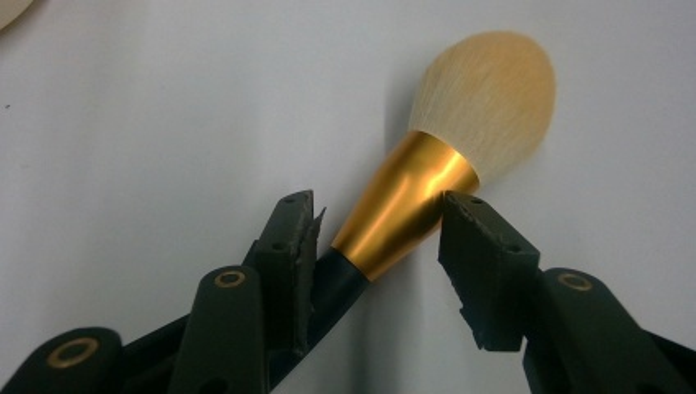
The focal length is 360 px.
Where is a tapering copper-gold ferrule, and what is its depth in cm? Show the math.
Position in the image: (394, 217)
Opposite edges: (353, 263), (452, 149)
Size in the image = √((452 − 353)² + (263 − 149)²) = 151 px
Actual size ≈ 4.0 cm
Depth = focal length × actual size / size in the image = 360 × 4.0 / 151 = 9.5 cm
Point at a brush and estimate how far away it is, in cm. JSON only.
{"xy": [481, 110], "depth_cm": 9.5}
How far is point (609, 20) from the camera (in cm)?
16.1
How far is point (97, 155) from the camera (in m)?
0.13
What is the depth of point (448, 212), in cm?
9.3
